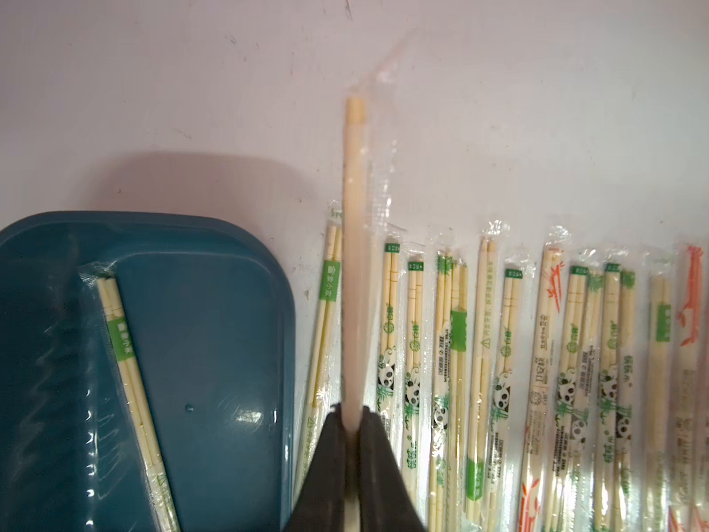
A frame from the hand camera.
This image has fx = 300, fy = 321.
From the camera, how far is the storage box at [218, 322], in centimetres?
20.9 cm
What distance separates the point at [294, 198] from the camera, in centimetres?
21.2 cm
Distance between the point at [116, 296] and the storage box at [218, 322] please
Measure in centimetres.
7.1 cm
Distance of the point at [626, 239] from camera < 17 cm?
No
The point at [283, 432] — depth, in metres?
0.214 m
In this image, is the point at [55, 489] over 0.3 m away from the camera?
No
